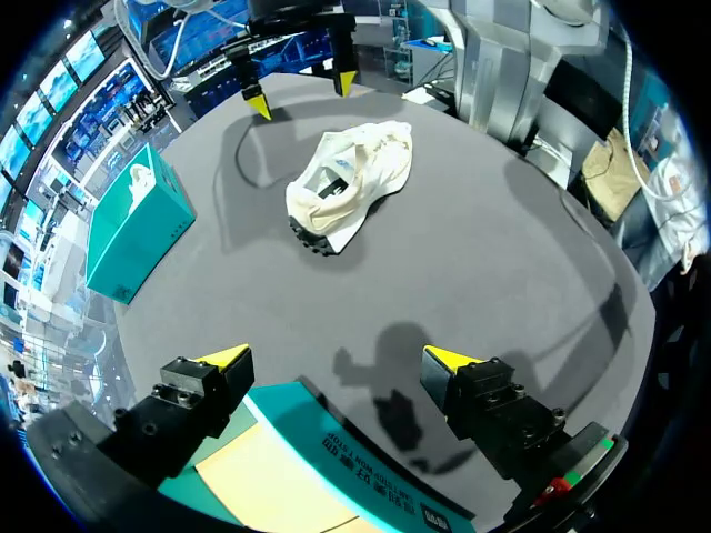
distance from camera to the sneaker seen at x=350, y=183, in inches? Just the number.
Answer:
12.0
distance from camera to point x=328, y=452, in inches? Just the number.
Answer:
6.5
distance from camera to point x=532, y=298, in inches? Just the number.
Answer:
10.8
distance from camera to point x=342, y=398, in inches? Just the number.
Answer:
10.6
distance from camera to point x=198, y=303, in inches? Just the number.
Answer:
14.0
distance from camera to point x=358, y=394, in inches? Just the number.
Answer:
10.6
